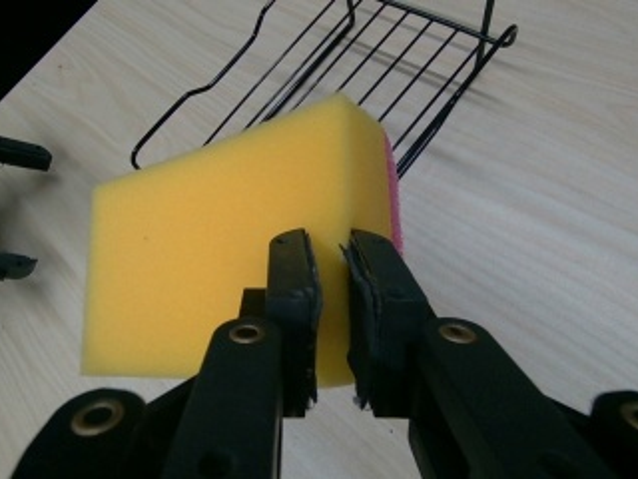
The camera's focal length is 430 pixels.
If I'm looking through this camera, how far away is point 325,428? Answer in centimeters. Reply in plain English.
Point 325,428 has a depth from the camera of 23.4cm.
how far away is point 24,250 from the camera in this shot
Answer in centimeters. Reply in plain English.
Point 24,250 lies at roughly 33.5cm from the camera.
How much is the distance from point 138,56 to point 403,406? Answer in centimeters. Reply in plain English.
Measured in 3D, the distance from point 138,56 to point 403,406 is 40.6cm.
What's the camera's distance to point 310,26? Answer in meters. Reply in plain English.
From the viewpoint of this photo, point 310,26 is 0.334m away.
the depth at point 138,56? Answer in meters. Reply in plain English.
Point 138,56 sits 0.384m from the camera.
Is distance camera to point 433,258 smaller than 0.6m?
Yes.
